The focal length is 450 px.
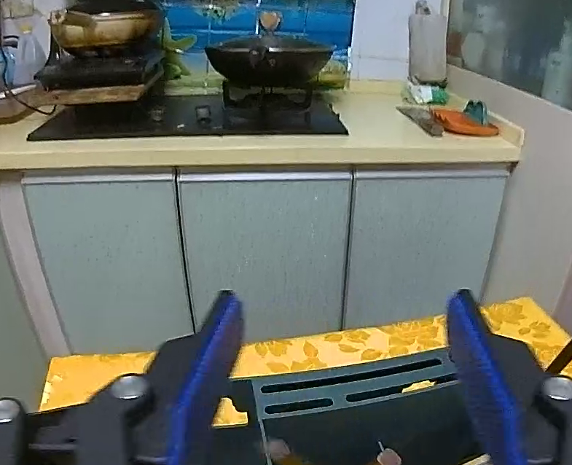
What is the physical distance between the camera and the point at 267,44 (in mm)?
929

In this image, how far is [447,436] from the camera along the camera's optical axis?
295 mm

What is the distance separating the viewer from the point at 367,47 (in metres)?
1.300

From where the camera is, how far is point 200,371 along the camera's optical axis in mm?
89

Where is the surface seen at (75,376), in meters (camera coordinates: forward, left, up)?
(0.463, 0.247, -0.169)

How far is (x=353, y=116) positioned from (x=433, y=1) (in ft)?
1.806

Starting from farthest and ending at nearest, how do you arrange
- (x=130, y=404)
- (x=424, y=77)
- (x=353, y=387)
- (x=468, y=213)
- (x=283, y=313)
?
(x=424, y=77)
(x=283, y=313)
(x=468, y=213)
(x=353, y=387)
(x=130, y=404)

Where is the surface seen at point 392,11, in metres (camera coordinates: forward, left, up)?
(1.247, -0.319, 0.685)

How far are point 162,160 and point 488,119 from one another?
2.503 ft

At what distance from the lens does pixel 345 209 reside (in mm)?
942

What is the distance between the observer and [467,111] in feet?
3.342

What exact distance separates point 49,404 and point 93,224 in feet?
1.823

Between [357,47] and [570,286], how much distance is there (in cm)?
94.0

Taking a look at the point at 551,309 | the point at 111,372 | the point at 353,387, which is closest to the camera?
the point at 353,387

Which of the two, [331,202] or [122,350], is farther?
[122,350]

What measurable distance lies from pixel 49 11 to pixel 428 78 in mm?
1212

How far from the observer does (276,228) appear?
0.951 metres

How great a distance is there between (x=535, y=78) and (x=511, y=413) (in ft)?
3.226

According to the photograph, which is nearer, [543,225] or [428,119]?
[543,225]

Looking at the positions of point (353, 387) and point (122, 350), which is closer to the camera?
point (353, 387)

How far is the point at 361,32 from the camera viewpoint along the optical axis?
1277 mm

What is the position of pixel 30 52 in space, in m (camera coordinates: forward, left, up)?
(1.125, 0.791, 0.513)

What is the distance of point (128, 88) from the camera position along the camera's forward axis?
0.902 metres
